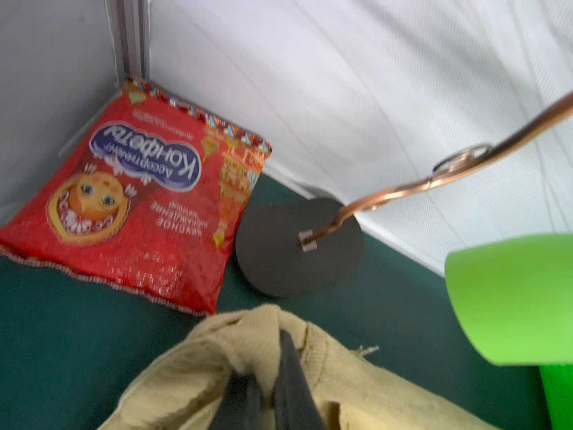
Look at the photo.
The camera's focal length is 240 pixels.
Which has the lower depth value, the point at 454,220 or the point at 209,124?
the point at 209,124
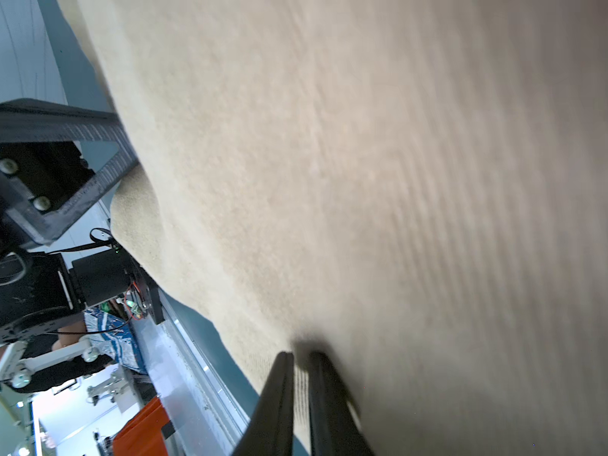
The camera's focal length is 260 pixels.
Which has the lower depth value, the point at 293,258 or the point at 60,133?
the point at 293,258
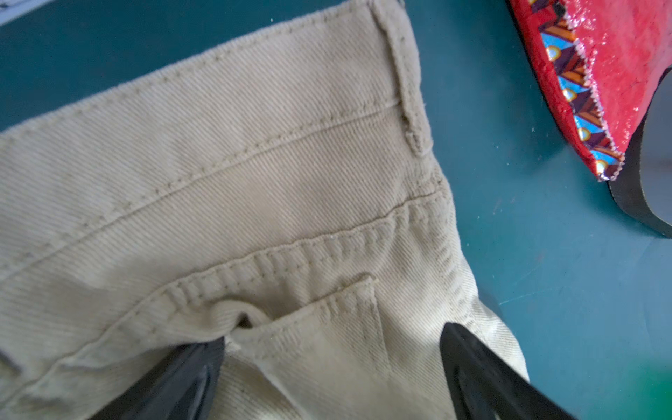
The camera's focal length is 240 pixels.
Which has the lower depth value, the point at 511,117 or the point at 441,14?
the point at 441,14
